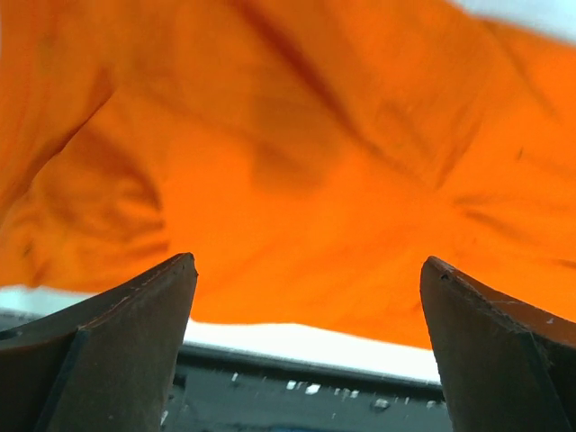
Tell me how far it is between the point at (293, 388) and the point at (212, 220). 0.167 metres.
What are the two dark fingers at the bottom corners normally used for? Gripping and holding things
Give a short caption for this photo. Gripper above rumpled orange fabric
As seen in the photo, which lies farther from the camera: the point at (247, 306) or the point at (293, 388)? The point at (293, 388).
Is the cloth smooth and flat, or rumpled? Rumpled, with several creases
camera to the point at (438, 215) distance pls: 0.221 metres.
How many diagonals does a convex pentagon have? A convex pentagon has five diagonals.
